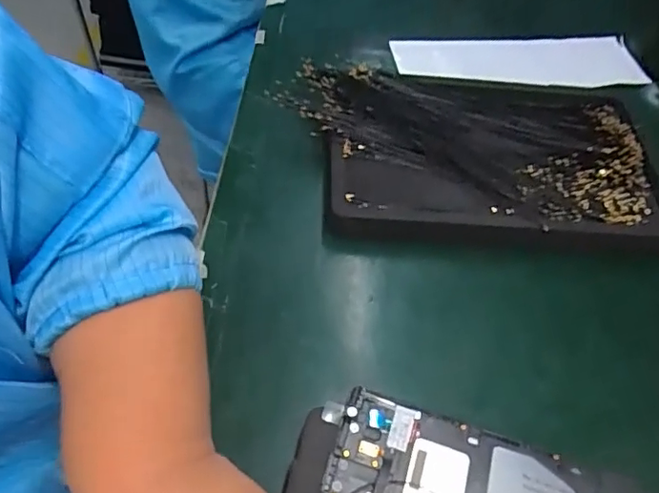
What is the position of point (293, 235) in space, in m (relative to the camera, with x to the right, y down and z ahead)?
(-0.025, -0.008, 0.377)

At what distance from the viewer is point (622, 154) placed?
432mm

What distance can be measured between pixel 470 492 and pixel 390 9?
65.1 centimetres

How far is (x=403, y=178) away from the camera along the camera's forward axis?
0.41 meters

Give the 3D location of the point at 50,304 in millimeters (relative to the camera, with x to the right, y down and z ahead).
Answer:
(-119, 25, 234)

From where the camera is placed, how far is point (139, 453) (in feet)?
0.69

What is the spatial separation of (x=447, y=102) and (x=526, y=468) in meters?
0.28

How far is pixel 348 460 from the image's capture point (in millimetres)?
273

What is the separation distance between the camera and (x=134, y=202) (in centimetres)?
24.5

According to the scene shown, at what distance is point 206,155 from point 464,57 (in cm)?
55.9

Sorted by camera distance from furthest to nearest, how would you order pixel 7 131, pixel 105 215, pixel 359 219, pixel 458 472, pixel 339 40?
pixel 339 40, pixel 359 219, pixel 458 472, pixel 105 215, pixel 7 131

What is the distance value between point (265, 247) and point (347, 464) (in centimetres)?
15.5

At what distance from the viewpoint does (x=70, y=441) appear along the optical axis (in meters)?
0.21

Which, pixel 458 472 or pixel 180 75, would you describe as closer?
pixel 458 472

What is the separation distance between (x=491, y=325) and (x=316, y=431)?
12.9 cm

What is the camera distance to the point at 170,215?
0.835 feet

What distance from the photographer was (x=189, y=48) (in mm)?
805

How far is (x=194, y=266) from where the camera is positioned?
269 mm

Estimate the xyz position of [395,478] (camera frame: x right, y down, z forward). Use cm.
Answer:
(3.2, 11.2, 26.8)

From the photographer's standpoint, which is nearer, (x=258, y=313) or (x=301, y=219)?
(x=258, y=313)

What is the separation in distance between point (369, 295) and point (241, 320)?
82mm

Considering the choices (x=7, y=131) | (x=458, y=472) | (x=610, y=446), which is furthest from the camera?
(x=610, y=446)

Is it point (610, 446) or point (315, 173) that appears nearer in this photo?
point (610, 446)
